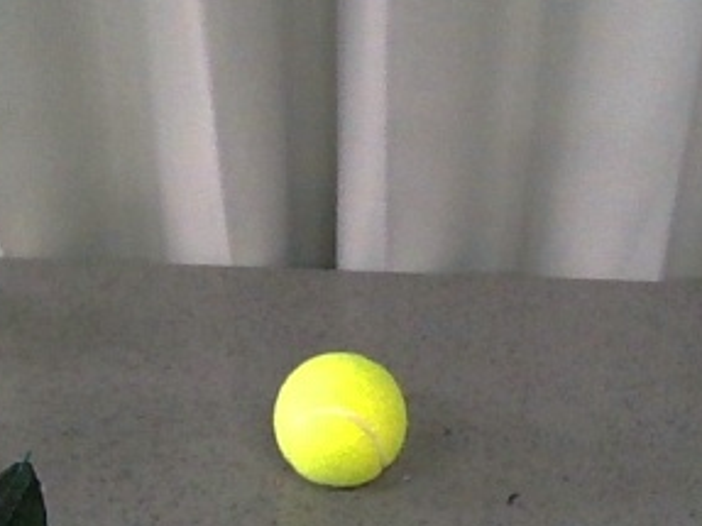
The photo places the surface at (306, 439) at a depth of 0.47 m.
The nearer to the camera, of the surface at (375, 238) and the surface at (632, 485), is the surface at (632, 485).
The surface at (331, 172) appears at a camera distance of 0.71 m.
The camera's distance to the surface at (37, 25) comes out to 0.65 m.
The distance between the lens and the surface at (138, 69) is 0.66 m.
